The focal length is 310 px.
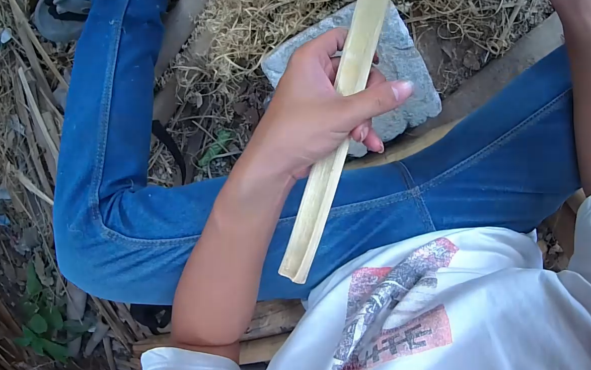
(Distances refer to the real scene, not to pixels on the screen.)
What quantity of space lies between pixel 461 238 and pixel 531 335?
0.469 ft

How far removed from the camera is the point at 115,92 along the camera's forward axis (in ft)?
0.98

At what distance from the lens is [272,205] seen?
241 millimetres

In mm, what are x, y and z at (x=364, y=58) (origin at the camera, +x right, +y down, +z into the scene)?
(51, -96, 216)

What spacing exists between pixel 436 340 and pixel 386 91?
17.6 cm

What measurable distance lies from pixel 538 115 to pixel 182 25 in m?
0.48

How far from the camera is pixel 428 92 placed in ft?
1.28

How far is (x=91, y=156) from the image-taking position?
29.0 centimetres

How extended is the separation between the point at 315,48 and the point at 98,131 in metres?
0.25

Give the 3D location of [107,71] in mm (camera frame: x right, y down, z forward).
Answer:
(-221, -131, 295)

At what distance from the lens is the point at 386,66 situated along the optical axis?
37.5 centimetres

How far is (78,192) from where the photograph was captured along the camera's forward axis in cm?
28.2

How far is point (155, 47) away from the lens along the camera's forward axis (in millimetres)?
361

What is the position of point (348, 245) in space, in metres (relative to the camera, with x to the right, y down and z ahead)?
(0.059, 0.068, 0.340)

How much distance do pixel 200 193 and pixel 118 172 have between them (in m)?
0.10

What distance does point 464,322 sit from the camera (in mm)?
179

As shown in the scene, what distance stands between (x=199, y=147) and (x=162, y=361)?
0.40 meters

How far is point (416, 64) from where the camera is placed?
1.218 feet
